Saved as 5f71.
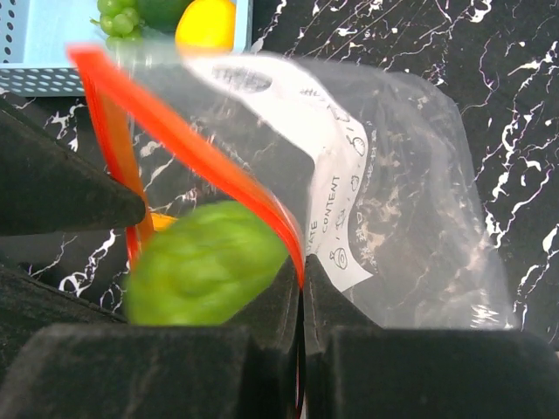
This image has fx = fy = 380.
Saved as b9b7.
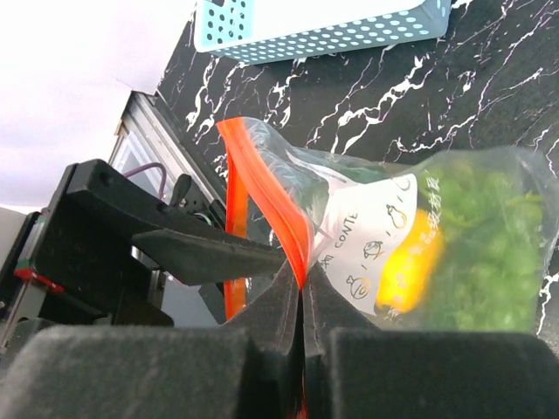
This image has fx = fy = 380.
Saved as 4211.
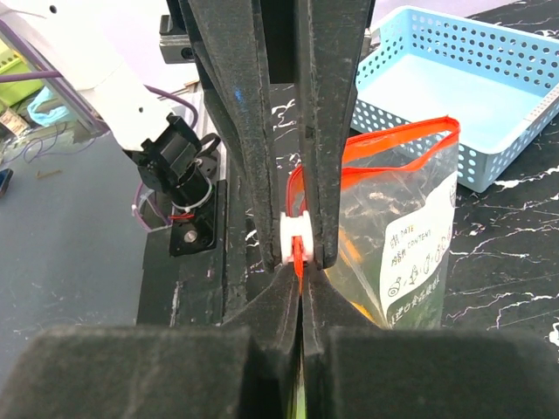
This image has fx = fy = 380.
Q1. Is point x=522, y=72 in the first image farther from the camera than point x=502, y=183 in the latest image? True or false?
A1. false

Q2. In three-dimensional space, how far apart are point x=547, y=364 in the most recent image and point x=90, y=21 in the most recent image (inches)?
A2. 18.5 inches

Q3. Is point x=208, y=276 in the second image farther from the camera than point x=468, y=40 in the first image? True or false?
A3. false

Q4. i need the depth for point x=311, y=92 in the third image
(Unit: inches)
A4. 3.8 inches

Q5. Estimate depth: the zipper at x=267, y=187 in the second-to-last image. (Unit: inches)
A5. 5.2 inches

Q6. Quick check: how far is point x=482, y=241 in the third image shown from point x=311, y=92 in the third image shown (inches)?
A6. 15.5 inches

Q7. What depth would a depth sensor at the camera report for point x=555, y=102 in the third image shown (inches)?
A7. 15.7 inches

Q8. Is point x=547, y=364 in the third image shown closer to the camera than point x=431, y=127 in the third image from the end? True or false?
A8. true

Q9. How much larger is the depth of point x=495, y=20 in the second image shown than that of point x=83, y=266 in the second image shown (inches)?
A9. 5.7 inches

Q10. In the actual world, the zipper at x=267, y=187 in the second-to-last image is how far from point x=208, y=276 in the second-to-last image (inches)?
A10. 4.7 inches

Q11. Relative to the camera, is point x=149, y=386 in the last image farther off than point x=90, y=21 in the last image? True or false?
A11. false

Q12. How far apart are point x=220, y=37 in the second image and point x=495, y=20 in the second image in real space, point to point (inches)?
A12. 12.2 inches

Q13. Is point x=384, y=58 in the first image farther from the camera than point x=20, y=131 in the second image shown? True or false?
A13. false

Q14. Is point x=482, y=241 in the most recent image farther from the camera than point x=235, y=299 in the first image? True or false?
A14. true

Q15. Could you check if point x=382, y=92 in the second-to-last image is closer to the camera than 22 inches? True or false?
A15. true

